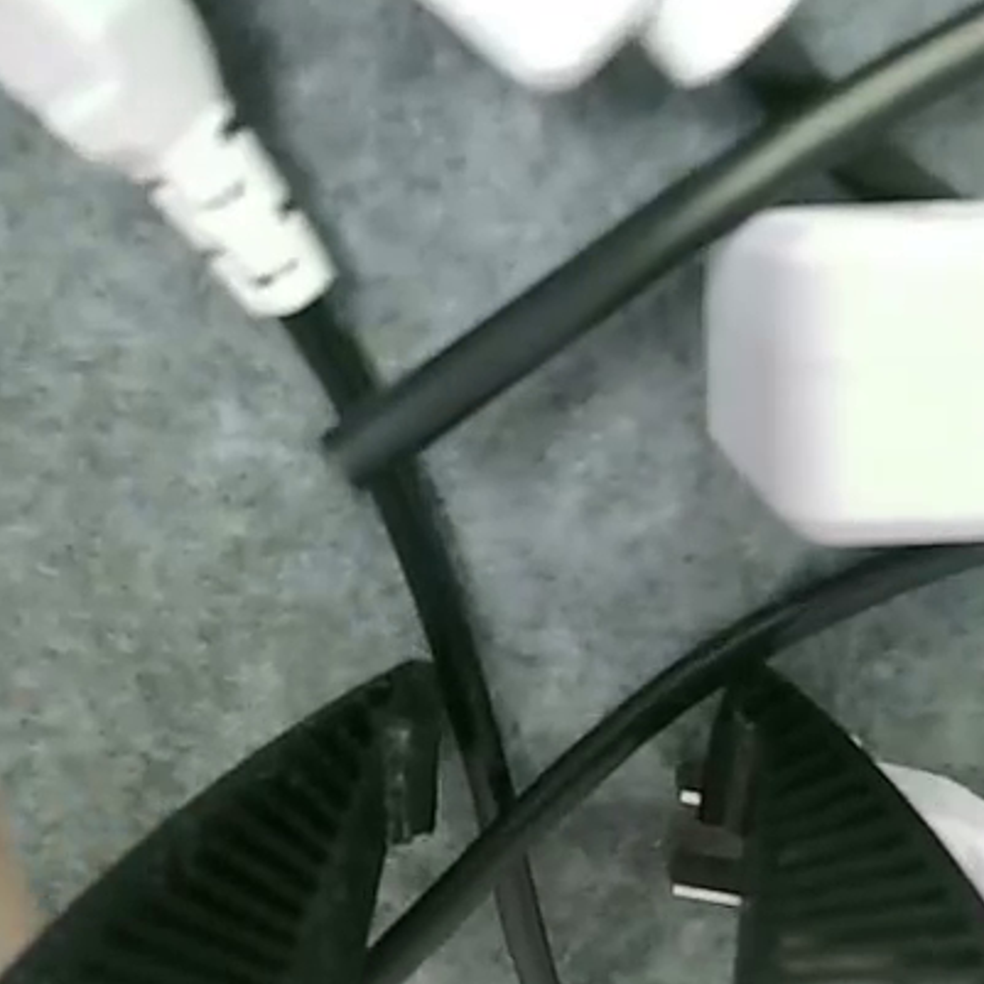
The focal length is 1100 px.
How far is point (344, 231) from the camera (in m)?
0.099
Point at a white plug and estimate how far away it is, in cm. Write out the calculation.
Position in the image: (84, 23)
Opposite edges: (73, 146), (189, 2)
Size in pixels = sqrt((189 - 73)**2 + (146 - 2)**2) = 185 px
Real size ~ 1.4 cm
Depth = focal length * real size / size in pixels = 1100 * 1.4 / 185 = 8.3 cm
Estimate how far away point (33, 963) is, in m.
0.082
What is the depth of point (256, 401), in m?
0.105
